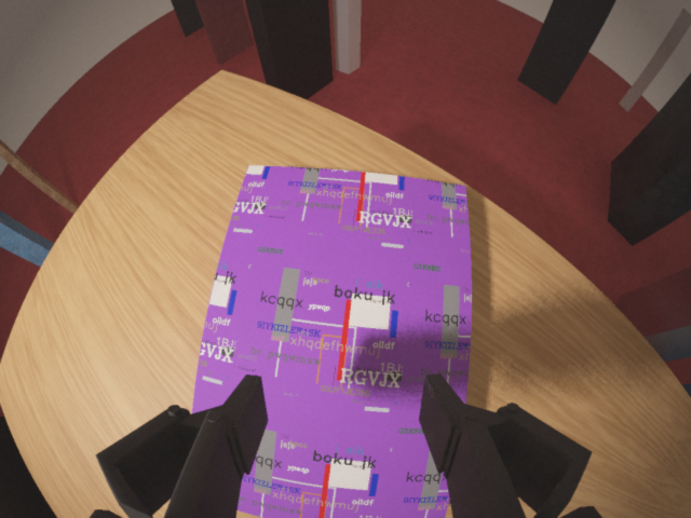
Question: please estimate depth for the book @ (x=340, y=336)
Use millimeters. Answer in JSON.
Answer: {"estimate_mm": 154}

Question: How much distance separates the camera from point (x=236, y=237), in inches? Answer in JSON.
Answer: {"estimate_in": 6.9}

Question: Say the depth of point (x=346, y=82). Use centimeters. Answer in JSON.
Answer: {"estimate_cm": 139.6}

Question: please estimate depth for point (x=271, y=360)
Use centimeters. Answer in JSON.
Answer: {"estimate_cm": 14.9}

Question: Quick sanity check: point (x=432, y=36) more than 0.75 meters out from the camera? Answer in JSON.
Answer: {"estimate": true}

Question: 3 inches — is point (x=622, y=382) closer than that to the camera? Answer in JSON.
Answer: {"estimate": false}

